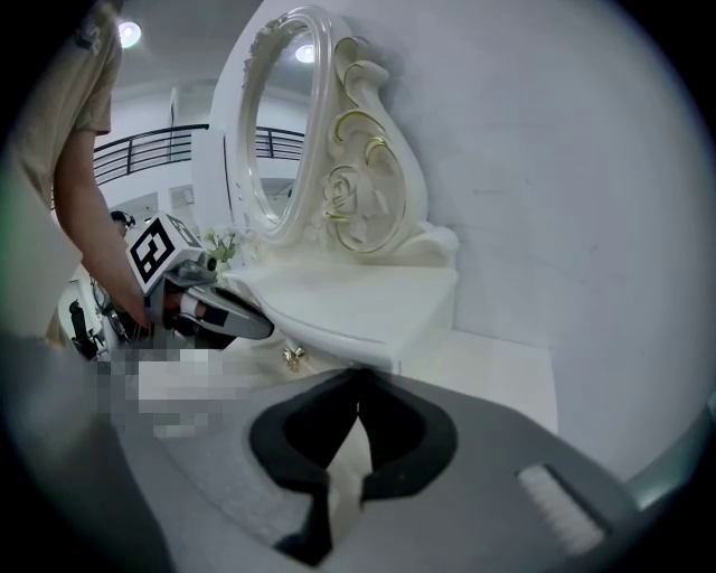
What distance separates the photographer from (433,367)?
6.26 inches

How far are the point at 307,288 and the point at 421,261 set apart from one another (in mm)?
122

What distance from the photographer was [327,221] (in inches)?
9.88

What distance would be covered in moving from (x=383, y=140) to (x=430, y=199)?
0.083m

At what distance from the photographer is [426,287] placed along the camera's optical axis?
0.429ft

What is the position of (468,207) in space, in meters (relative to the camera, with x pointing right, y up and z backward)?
(0.114, 0.082, -0.151)

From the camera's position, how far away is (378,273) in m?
0.184

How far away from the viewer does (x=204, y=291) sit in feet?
0.501

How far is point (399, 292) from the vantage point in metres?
0.135

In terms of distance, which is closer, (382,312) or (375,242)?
(382,312)

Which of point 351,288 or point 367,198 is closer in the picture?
point 351,288

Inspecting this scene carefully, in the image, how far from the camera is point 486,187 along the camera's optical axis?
0.131 m

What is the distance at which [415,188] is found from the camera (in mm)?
151

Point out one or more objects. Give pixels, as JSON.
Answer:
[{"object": "small gold drawer knob", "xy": [293, 359]}, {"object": "grey wall", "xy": [561, 168]}, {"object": "oval mirror", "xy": [281, 122]}]

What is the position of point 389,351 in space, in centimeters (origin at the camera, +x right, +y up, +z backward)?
(1.3, -2.9, -6.9)

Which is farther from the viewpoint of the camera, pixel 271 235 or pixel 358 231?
pixel 271 235

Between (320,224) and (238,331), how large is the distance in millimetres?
198

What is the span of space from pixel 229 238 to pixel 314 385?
0.761m
